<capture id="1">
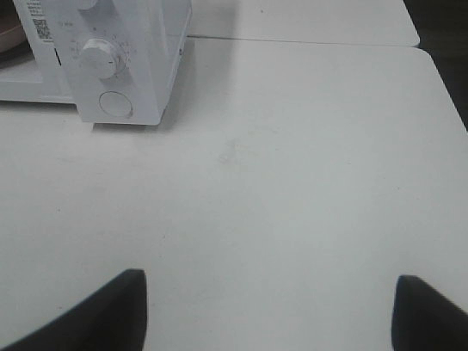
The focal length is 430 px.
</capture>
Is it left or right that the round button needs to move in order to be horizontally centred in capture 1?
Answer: right
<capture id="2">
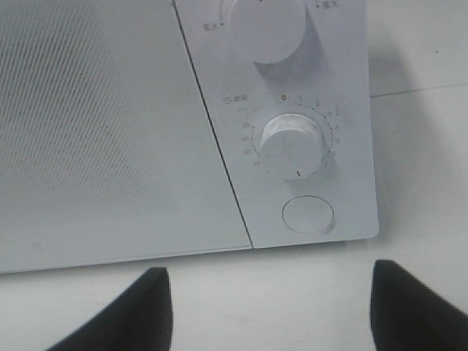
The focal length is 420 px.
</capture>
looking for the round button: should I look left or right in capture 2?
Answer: right
